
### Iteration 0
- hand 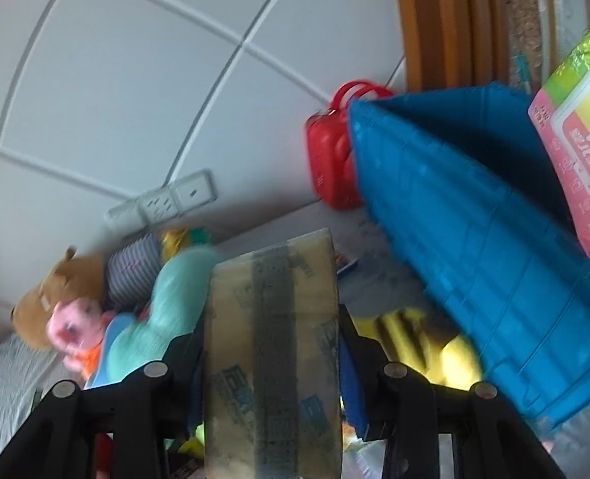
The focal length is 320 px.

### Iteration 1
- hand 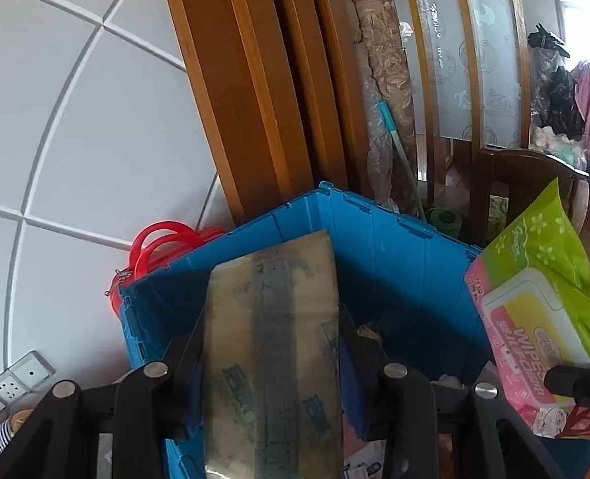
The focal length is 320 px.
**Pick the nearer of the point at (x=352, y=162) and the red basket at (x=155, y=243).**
red basket at (x=155, y=243)

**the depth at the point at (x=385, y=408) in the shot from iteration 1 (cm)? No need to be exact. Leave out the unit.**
7

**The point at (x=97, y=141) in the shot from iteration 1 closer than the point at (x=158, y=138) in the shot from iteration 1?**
Yes.

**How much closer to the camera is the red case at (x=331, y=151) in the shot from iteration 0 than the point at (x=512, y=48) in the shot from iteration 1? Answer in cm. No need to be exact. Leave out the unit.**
15

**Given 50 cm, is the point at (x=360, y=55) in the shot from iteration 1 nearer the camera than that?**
No.

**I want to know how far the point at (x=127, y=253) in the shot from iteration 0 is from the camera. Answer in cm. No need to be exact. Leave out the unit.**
59

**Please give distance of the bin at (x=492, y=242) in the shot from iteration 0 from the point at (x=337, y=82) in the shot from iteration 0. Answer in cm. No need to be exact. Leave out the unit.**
63

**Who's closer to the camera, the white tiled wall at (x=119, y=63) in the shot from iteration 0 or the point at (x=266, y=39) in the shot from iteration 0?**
white tiled wall at (x=119, y=63) in the shot from iteration 0

